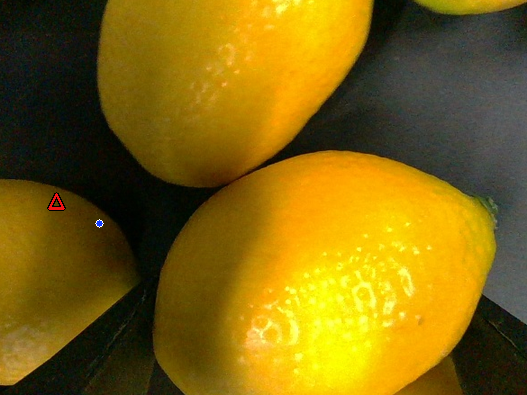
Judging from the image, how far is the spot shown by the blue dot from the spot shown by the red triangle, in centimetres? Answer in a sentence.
I'd say 1.4cm.

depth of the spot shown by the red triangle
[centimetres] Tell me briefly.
About 10.9cm from the camera.

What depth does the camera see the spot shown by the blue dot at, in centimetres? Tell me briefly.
11.6cm or so.

